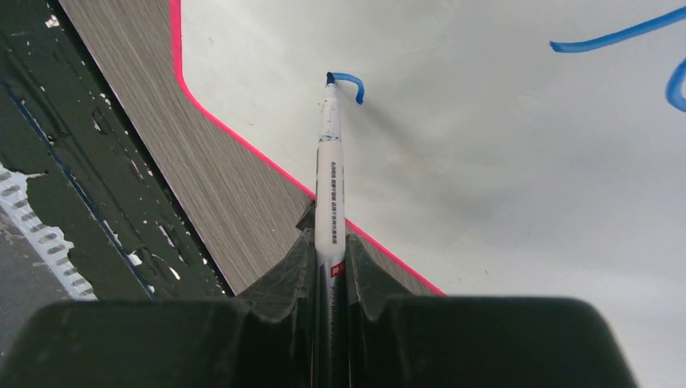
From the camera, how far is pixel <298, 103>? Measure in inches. Somewhere near 6.8 in.
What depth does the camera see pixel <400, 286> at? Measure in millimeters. Around 91 mm.
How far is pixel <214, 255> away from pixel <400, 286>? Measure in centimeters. It comes to 22.7 cm.
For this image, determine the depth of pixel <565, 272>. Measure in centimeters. Estimated at 16.8 cm.
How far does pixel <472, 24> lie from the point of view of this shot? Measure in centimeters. Around 10.4 cm.
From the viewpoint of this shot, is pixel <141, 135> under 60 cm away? Yes.
